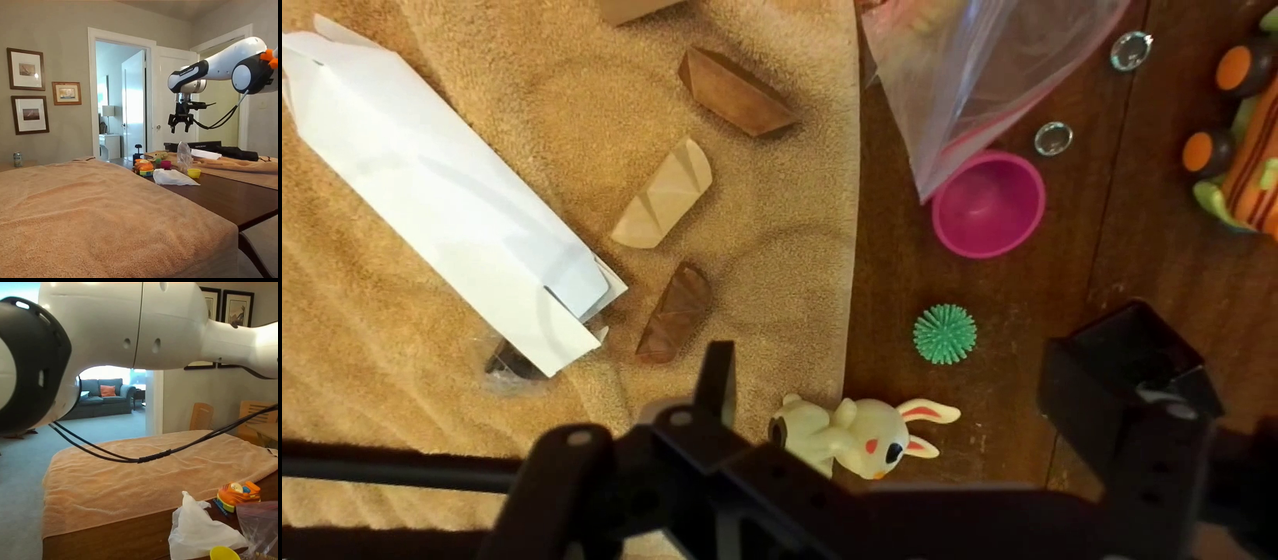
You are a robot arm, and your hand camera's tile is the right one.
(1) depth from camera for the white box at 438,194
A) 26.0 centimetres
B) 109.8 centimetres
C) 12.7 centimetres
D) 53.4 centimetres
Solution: A
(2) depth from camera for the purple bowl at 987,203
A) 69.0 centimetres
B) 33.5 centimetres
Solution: B
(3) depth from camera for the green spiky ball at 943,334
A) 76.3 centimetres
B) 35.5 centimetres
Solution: B
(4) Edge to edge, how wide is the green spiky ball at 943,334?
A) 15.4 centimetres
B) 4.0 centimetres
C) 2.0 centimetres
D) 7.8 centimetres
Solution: B
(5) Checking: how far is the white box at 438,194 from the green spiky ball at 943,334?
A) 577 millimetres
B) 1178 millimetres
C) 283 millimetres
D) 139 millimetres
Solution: C
